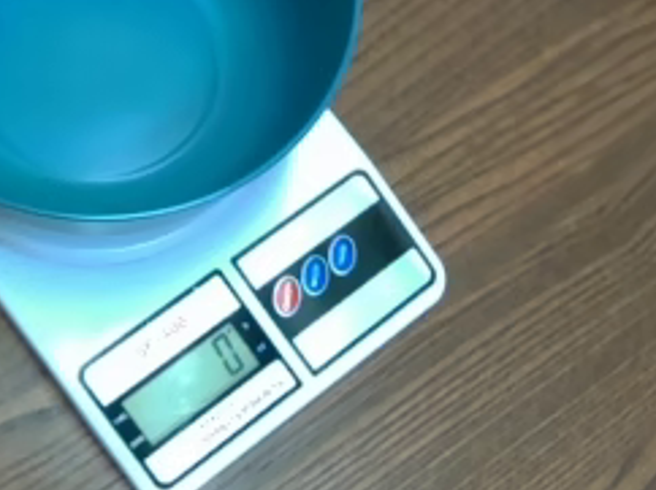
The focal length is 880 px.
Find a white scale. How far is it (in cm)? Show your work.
Pixel: (196, 315)
Endpoints: (30, 341), (334, 119)
Size in pixels = √((334 - 30)² + (341 - 119)²) = 376 px
Real size ≈ 14.9 cm
Depth = focal length × real size / size in pixels = 880 × 14.9 / 376 = 34.9 cm
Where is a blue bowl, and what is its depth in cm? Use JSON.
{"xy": [88, 1], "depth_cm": 32.7}
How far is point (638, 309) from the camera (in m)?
0.382
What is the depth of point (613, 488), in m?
0.364
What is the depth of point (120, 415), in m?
0.323
